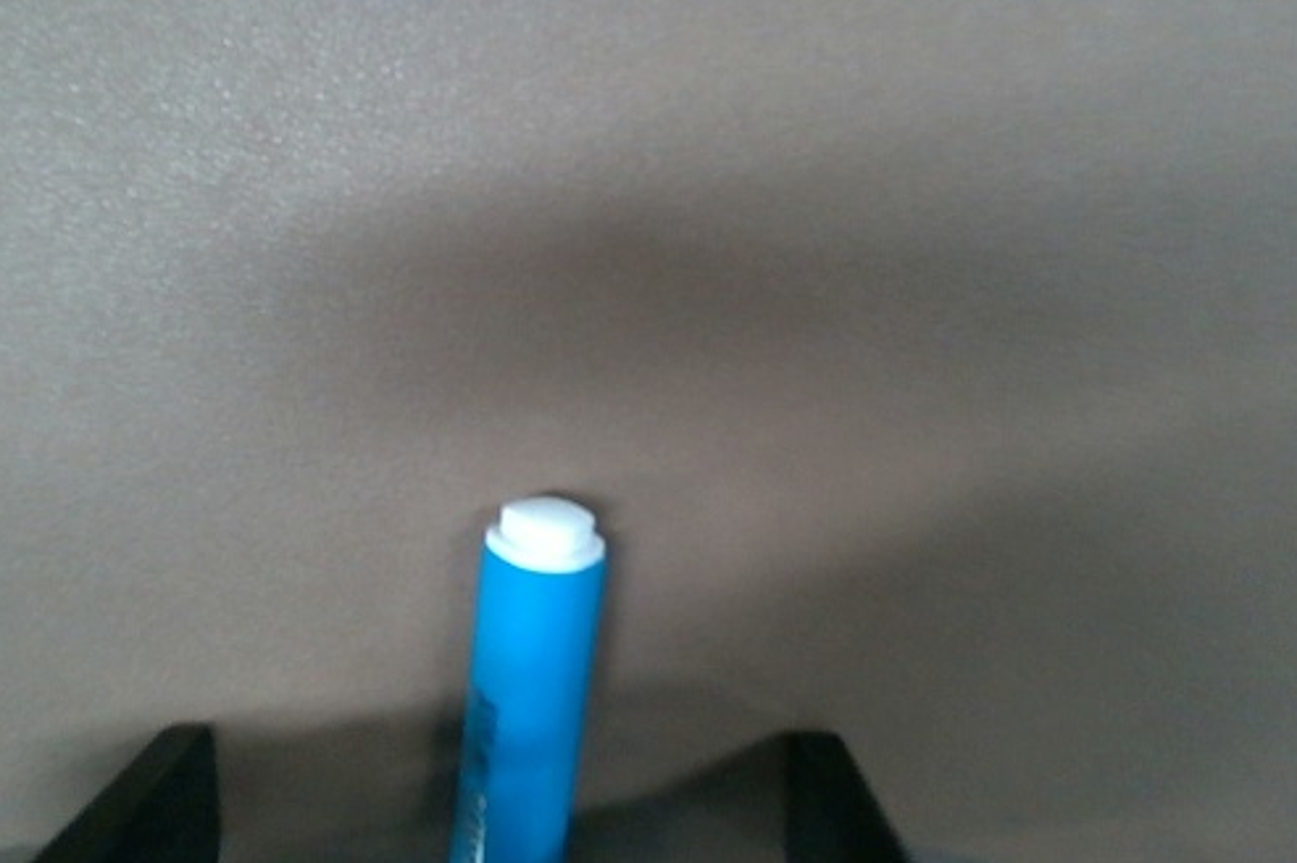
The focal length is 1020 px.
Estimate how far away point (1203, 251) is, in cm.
13.3
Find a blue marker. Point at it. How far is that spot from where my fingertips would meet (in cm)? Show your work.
Where the fingertips would meet: pixel (513, 759), depth ≈ 16.4 cm
Blue marker: pixel (524, 809), depth ≈ 13.4 cm
Forward = object depth − fingertip depth = 13.4 − 16.4 = -3.0 cm
Right of the fingertips ≈ 0.3 cm
Down from the fingertips ≈ -0.4 cm
Total distance = √(forward² + right² + down²) = √((-3.0)² + 0.3² + (-0.4)²) = 3.0 cm
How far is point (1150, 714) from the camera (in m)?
0.14
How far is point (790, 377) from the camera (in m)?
0.14
